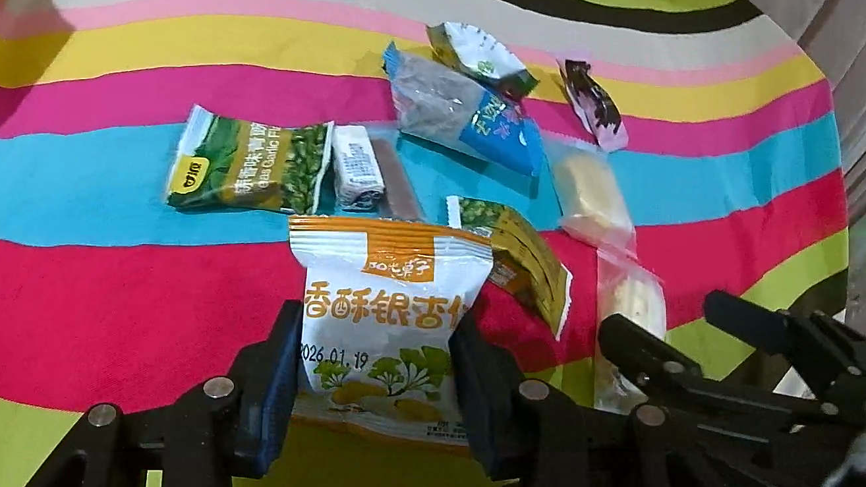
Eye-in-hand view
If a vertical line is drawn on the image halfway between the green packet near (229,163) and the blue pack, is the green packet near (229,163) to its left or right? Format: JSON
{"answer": "left"}
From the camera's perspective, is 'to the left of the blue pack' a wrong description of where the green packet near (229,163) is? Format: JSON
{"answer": "no"}
